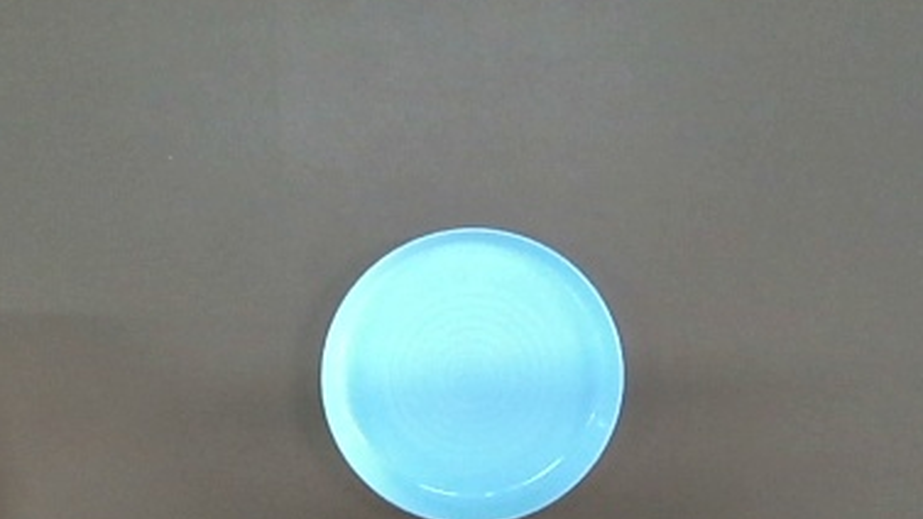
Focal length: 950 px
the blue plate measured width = 18.2 cm
